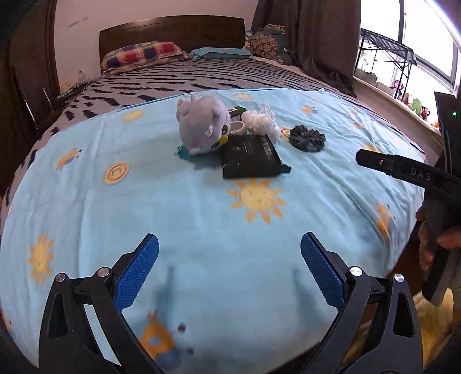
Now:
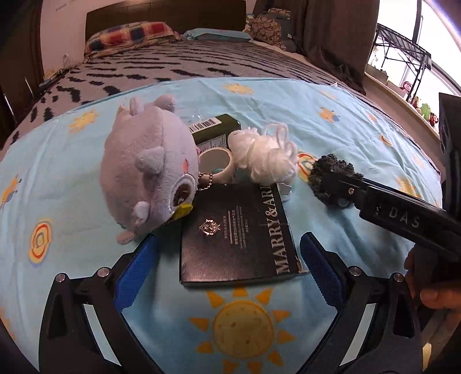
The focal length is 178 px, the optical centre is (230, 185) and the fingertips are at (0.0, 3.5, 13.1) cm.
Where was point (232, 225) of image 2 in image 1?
[247, 148]
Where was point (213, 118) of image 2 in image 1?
[232, 108]
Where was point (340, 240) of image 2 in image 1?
[311, 165]
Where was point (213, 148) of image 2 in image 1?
[234, 121]
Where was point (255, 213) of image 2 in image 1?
[258, 144]
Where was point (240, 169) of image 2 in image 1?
[248, 129]
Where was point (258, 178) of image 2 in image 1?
[258, 130]
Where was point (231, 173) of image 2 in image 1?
[244, 130]
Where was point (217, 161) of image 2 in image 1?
[236, 126]
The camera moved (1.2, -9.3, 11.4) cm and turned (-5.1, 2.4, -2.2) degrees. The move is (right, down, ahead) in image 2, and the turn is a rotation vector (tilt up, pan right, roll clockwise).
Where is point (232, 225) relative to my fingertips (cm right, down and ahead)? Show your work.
In image 1: (247, 148)
Lens distortion: small
With the camera's turn undone = (247, 148) rotated by (5.1, -2.4, 2.2) degrees = (242, 132)
Shift in y = 132 - 225 = -93 px
Pixels from centre = 132 - 185 = -53 px
Depth = (focal length · move down - pixels from centre · move ahead) / shift = (178 · (-9.3) - (-53) · 11.4) / (-93) = (-1655.4 - (-604.2)) / (-93) = -1051.2 / (-93) = 11.3 cm
Right of the camera = (x - centre x) · depth / focal length = (232 - 230) · 11.3 / 178 = 0.1 cm
Down from the camera = (y - centre y) · depth / focal length = (225 - 185) · 11.3 / 178 = 2.5 cm
From the fingertips = (right, down, depth) - fingertips = (0.1, 2.5, 11.3) - (0.0, 3.5, 13.1) = (0.1, -1.0, -1.8) cm
Between the fingers? maybe
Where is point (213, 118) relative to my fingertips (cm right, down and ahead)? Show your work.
In image 1: (232, 108)
Lens distortion: too large to triangulate
Depth ≈ 15.3 cm
Right of the camera ≈ -1.6 cm
Down from the camera ≈ -6.1 cm
From the fingertips = (right, down, depth) - fingertips = (-1.6, -6.1, 15.3) - (0.0, 3.5, 13.1) = (-1.6, -9.6, 2.2) cm
Between the fingers? no
